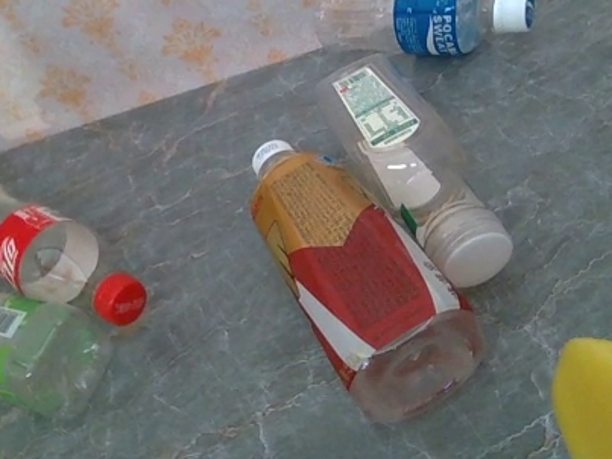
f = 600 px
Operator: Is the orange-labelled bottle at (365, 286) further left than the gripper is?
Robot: no
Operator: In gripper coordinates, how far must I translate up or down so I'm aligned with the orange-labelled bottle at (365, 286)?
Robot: 4.0 in down
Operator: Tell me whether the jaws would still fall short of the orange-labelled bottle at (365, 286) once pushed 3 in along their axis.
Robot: yes
